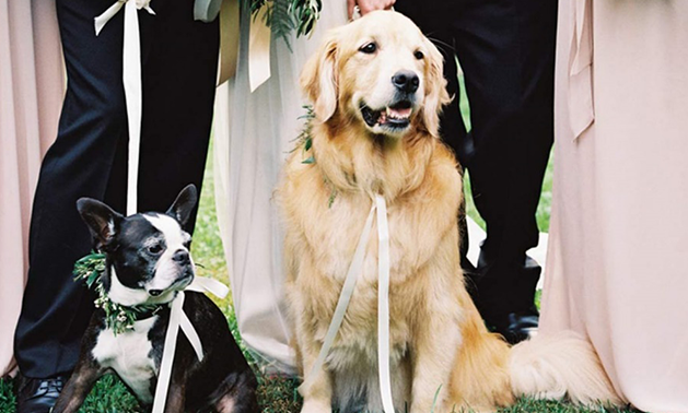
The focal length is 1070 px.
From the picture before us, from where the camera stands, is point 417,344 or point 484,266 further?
point 484,266

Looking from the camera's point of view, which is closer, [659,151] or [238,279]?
[659,151]

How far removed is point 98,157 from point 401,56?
40.1 inches

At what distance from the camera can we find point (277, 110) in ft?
13.2

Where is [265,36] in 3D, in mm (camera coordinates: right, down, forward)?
(-276, -596, 3738)

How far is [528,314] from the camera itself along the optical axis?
14.6ft

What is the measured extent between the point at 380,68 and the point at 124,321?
1.08m

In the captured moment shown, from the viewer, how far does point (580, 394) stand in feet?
11.9

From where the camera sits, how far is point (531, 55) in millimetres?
4154

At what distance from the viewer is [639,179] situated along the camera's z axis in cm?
345

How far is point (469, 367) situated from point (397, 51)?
1.09 m

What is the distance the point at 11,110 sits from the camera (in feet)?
11.9

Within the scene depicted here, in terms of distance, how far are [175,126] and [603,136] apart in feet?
4.81

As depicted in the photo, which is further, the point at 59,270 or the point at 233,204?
the point at 233,204

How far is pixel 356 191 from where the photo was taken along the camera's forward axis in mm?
3384

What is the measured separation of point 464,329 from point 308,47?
1.17 meters

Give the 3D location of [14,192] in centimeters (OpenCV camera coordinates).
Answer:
(-114, -5, 369)

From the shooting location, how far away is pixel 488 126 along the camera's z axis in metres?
4.21

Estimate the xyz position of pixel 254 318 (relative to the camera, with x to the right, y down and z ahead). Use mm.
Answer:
(-350, 437, 4173)

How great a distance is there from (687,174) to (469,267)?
48.3 inches

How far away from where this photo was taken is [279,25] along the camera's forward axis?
144 inches
